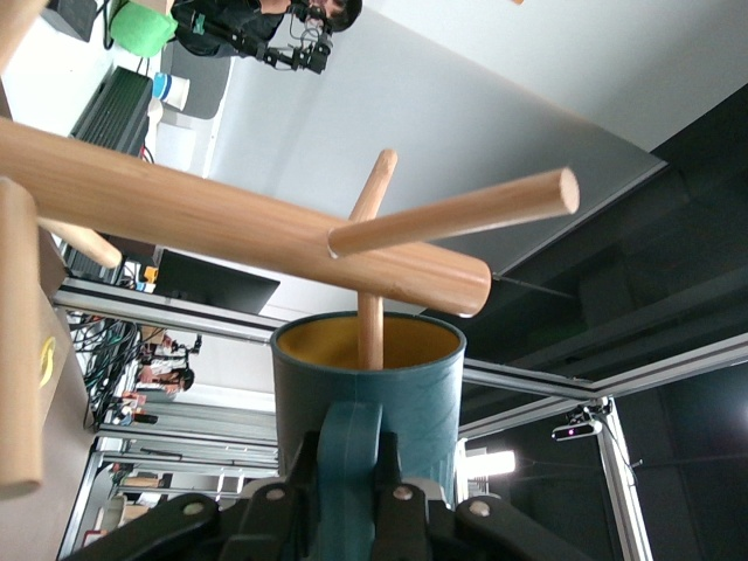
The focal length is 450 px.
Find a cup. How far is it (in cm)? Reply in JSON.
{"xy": [170, 88], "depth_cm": 101.3}
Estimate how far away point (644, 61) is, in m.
2.25
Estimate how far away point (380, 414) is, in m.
0.14
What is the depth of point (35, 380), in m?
0.10
